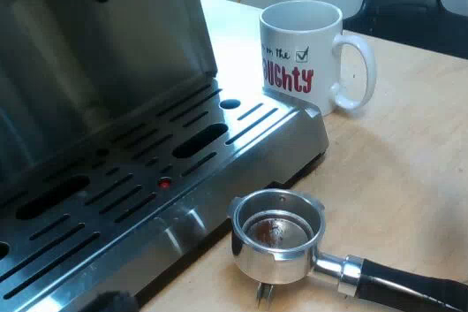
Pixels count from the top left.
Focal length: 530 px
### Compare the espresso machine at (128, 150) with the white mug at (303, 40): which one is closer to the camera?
The nearer one is the espresso machine.

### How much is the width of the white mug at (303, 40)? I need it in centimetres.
My estimate is 11.0 centimetres.

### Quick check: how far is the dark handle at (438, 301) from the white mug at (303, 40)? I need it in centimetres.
It's about 27.8 centimetres.

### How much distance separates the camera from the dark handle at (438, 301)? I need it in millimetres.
It's about 331 millimetres away.

